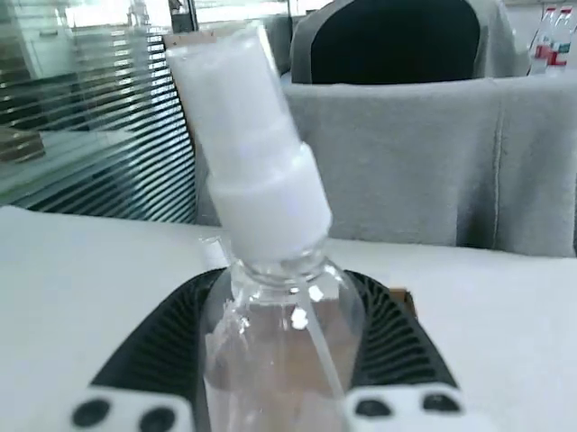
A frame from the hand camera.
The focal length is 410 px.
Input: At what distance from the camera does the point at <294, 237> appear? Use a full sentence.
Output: Seen from the camera, the point at <294, 237> lies at a depth of 8.5 cm.
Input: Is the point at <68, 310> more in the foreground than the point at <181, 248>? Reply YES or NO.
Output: YES
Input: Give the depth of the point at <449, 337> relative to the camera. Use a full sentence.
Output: The point at <449, 337> appears at a camera distance of 37.2 cm.
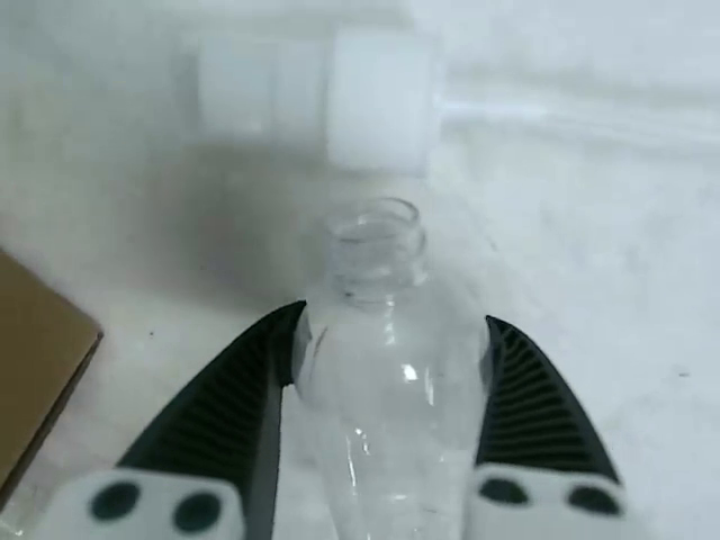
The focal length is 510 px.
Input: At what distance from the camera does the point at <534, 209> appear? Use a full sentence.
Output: Seen from the camera, the point at <534, 209> lies at a depth of 11.4 cm.
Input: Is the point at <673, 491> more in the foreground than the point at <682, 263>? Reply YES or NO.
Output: NO
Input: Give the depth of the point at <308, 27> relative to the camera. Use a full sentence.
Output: The point at <308, 27> appears at a camera distance of 9.2 cm.
